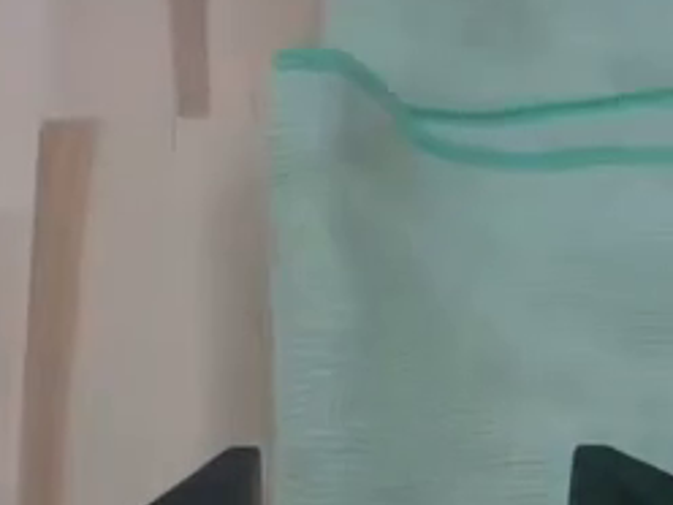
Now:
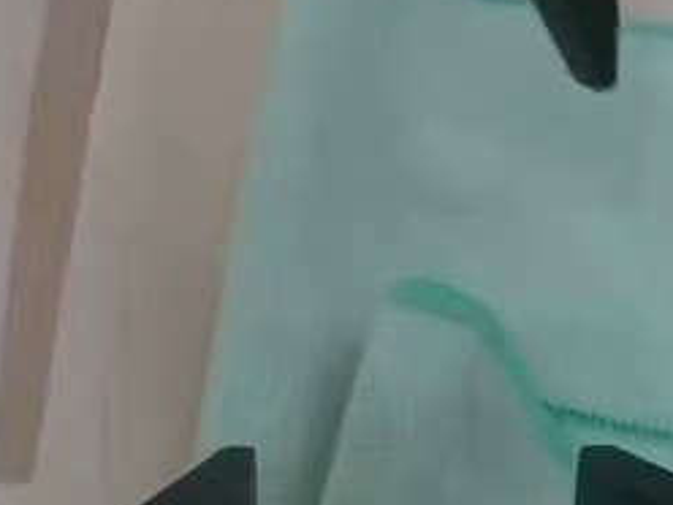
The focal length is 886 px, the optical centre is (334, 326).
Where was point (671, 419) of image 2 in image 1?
[646, 51]
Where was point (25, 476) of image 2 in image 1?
[205, 113]
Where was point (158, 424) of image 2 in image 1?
[286, 76]
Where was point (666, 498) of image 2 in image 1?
on the gripper
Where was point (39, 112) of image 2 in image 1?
out of view
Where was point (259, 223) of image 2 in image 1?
out of view
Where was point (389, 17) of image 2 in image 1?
out of view
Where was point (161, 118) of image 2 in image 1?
out of view
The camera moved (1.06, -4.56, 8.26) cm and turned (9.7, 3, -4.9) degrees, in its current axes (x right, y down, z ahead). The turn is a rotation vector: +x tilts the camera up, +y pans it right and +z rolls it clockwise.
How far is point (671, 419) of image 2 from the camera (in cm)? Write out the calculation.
Match in image 1: (646, 51)
Lens distortion: small
Corrected for the turn = (646, 51) rotated by (-9.7, -3, 4.9) degrees = (600, 236)
Shift in y = 236 − 419 = -183 px
Pixels from centre = 236 − 326 = -90 px
Depth = (focal length × move down − pixels from centre × move ahead) ÷ shift = (886 × (-4.56) − (-90) × 8.26) ÷ (-183) = (-4040.16 − (-743.4)) ÷ (-183) = -3296.76 ÷ (-183) = 18.0 cm
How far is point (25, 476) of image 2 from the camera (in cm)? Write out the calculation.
Match in image 1: (205, 113)
Lens distortion: small
Corrected for the turn = (205, 113) rotated by (-9.7, -3, 4.9) degrees = (173, 254)
Shift in y = 254 − 476 = -222 px
Pixels from centre = 254 − 326 = -72 px
Depth = (focal length × move down − pixels from centre × move ahead) ÷ shift = (886 × (-4.56) − (-72) × 8.26) ÷ (-222) = (-4040.16 − (-594.72)) ÷ (-222) = -3445.44 ÷ (-222) = 15.5 cm
